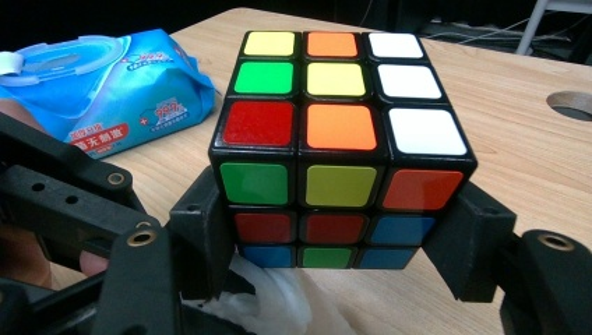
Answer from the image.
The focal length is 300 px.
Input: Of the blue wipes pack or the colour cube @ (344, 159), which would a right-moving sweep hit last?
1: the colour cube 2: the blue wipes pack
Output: 1
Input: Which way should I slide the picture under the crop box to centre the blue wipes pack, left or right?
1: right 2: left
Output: 1
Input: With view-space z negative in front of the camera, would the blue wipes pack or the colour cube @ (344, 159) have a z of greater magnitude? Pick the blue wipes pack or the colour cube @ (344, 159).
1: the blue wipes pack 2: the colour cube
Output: 1
